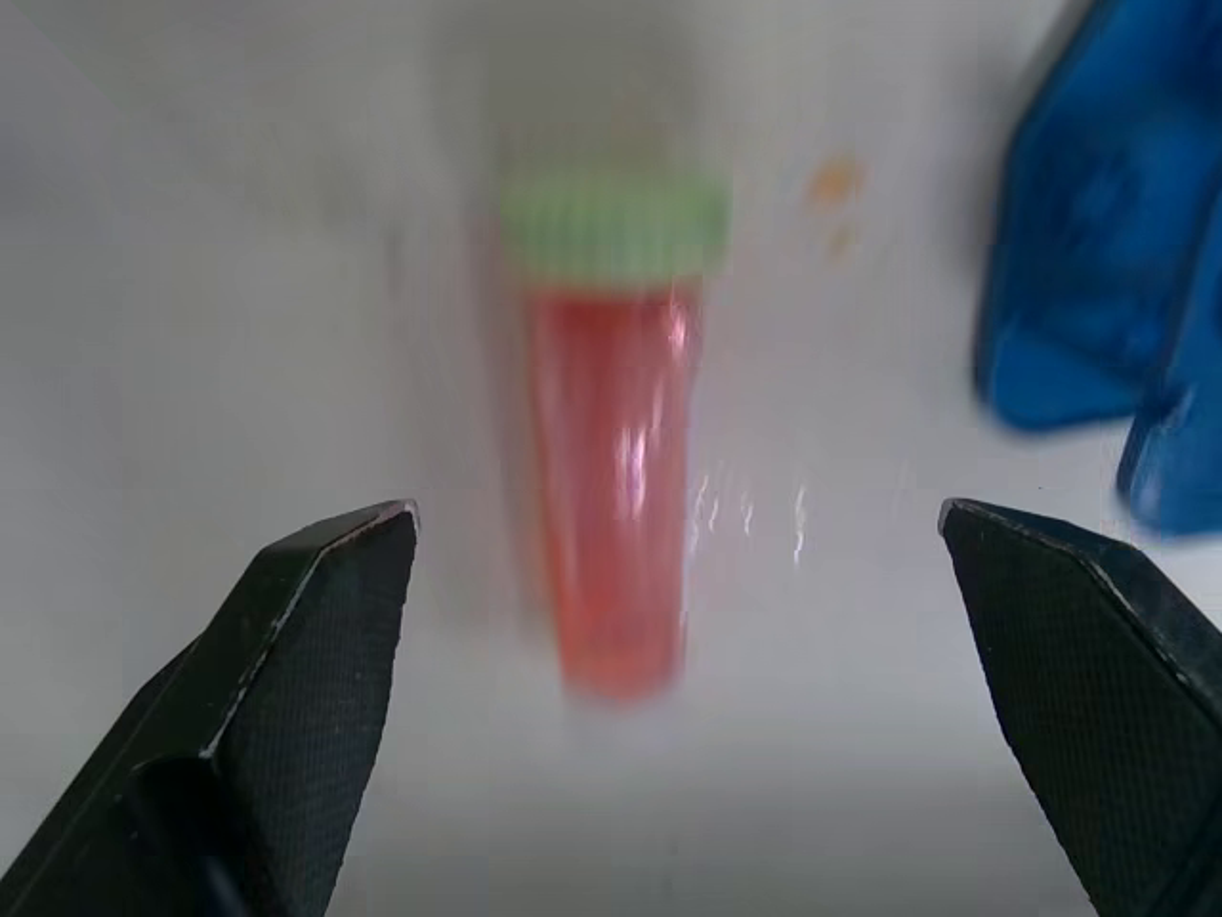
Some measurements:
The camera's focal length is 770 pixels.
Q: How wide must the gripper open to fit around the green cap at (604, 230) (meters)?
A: 0.018 meters
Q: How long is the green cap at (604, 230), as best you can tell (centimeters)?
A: 3.8 centimeters
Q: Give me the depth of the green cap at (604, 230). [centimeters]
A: 11.9 centimeters
